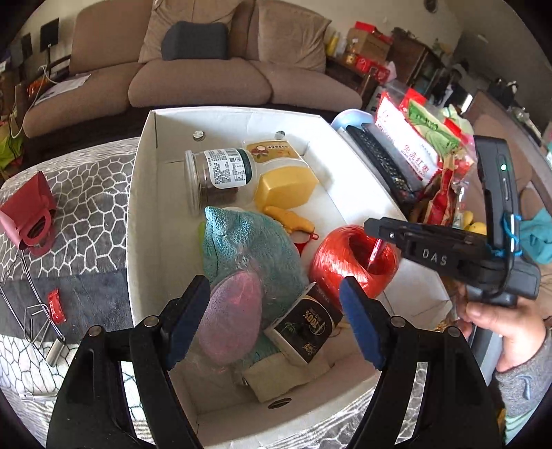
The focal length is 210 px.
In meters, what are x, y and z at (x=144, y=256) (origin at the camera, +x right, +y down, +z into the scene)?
(-0.103, 0.027, 0.145)

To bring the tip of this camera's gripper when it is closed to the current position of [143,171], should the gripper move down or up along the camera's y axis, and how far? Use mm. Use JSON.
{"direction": "up", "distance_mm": 87}

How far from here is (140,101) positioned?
612mm

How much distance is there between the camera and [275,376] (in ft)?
0.52

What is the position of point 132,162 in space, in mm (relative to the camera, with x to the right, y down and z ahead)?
(-257, -109, 314)

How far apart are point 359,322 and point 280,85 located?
1.03 meters

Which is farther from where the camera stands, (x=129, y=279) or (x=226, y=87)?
(x=226, y=87)

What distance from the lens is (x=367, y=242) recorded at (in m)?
0.23

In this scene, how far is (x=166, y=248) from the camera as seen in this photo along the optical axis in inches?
9.43

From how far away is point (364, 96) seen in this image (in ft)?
3.54

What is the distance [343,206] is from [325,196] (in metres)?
0.04

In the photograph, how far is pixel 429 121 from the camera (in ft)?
1.12

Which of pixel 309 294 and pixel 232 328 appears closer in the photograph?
pixel 232 328

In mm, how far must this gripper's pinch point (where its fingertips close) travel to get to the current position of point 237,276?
54

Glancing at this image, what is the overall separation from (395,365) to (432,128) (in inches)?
19.64

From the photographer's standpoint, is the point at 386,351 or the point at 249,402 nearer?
the point at 386,351

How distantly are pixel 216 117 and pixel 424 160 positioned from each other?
0.36 metres

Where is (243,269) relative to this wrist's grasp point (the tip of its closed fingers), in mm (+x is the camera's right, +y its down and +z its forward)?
(-28, 8, 58)

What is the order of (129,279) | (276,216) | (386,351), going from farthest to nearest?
(276,216) → (129,279) → (386,351)

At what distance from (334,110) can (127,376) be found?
1282 mm

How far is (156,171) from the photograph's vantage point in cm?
30.1

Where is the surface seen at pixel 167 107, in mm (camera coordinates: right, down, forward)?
(-428, -462, 686)

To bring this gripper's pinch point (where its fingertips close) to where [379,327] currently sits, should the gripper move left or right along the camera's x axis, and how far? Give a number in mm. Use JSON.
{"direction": "right", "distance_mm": 42}

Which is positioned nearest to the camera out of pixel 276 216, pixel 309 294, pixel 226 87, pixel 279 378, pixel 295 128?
pixel 279 378

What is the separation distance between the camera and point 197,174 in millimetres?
224

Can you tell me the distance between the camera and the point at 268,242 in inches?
9.05

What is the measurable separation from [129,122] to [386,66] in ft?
6.88
